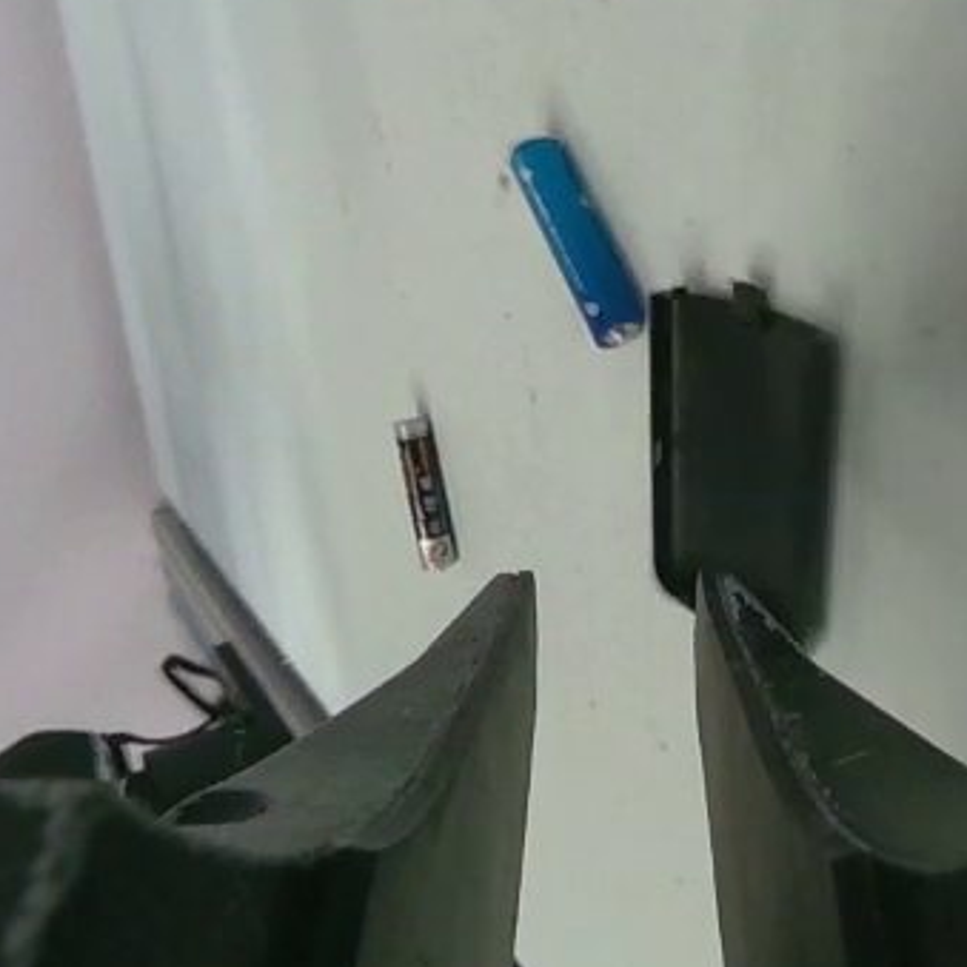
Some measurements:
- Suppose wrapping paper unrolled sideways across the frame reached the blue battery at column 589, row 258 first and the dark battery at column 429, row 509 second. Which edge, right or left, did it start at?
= right
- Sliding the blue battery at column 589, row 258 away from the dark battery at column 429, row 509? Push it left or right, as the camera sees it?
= right
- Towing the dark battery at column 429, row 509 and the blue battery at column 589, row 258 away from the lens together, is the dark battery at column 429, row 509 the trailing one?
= no
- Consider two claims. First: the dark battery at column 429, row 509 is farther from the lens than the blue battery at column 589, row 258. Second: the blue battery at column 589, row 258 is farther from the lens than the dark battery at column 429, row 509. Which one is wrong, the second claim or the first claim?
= the second claim
